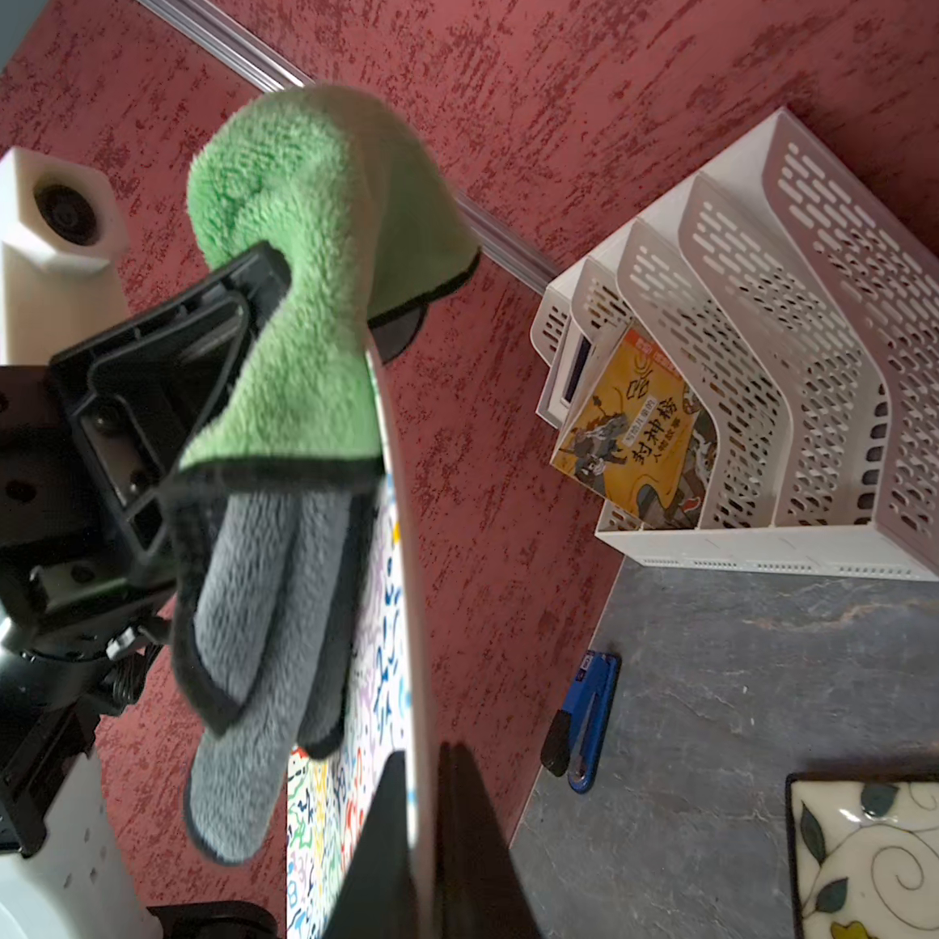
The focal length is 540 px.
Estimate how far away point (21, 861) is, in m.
0.23
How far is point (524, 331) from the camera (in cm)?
80.7
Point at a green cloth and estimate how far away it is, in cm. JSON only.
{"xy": [315, 175], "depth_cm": 12.5}
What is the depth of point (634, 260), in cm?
56.9
